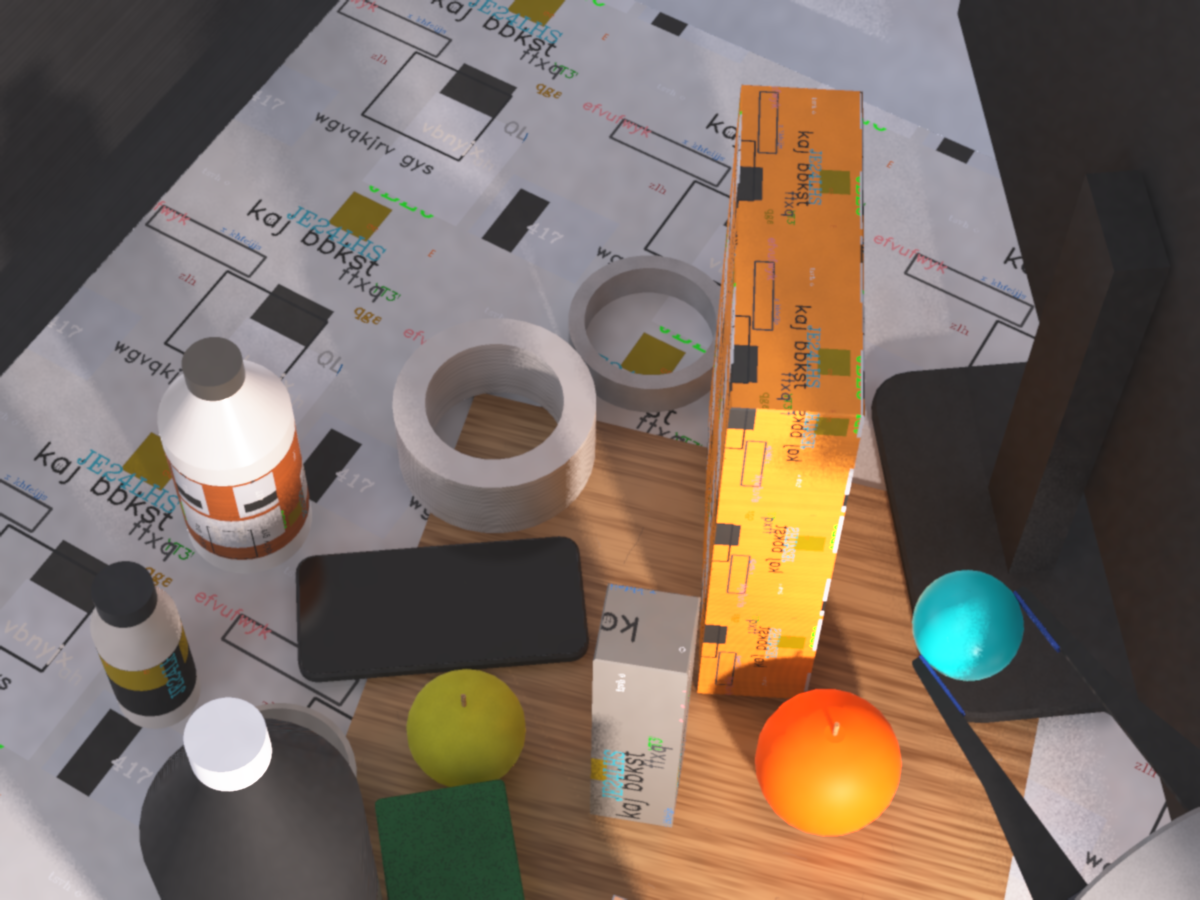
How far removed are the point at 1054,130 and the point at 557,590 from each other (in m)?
0.35

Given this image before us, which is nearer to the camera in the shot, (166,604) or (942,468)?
(166,604)

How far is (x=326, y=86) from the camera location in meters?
1.37

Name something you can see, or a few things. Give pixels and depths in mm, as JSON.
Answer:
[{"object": "ball", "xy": [967, 625], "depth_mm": 826}, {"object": "phone", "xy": [440, 609], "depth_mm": 1161}]

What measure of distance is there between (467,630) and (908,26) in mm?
532

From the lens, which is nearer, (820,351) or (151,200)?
(820,351)

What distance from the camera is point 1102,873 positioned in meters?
0.76

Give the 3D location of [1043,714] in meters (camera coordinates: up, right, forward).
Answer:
(-0.138, 0.232, 1.135)

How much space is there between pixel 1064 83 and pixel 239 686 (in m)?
0.53

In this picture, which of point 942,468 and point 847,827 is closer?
point 847,827

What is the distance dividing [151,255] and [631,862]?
47.7 cm

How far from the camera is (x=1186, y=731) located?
0.98 metres

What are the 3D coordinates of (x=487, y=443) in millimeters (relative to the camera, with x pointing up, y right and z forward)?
(4, -64, 1228)

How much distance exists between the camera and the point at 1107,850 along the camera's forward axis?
110.4 cm

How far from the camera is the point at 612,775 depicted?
106.3 cm

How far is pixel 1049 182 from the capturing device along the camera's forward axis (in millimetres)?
1129

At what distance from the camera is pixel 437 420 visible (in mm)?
1233

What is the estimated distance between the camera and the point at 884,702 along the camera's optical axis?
114.4 cm
